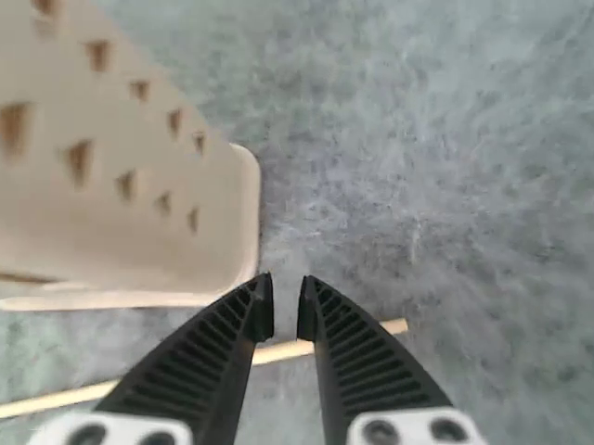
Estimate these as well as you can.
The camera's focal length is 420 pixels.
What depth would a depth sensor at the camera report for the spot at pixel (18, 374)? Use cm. 20.4 cm
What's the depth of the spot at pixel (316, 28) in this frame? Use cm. 19.3 cm
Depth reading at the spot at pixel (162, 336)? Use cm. 18.2 cm
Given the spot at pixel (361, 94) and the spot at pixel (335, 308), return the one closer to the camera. The spot at pixel (335, 308)
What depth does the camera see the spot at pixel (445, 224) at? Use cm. 15.5 cm
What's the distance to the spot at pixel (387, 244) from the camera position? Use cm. 16.0 cm
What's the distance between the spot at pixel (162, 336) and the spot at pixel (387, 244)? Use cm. 10.3 cm
